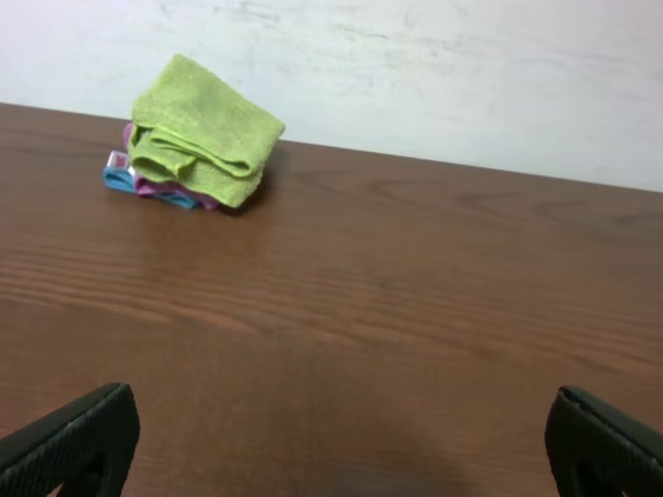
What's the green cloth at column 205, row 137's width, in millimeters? 129
